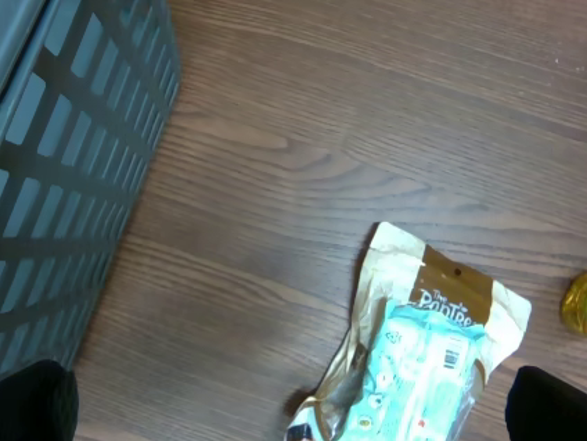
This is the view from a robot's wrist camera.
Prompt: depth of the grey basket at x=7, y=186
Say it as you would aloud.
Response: seventeen centimetres

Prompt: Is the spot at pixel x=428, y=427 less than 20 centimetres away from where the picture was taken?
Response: no

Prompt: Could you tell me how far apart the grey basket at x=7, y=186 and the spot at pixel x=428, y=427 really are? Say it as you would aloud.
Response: thirty-two centimetres

